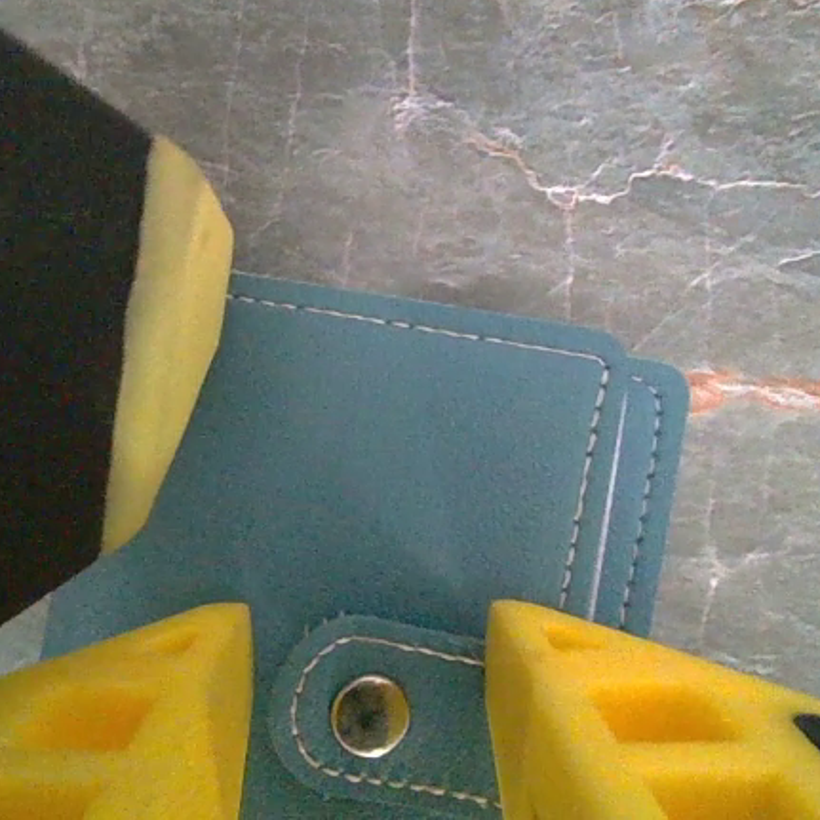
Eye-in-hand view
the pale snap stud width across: 10 millimetres
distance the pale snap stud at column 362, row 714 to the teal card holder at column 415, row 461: 33 millimetres
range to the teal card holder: 96 millimetres
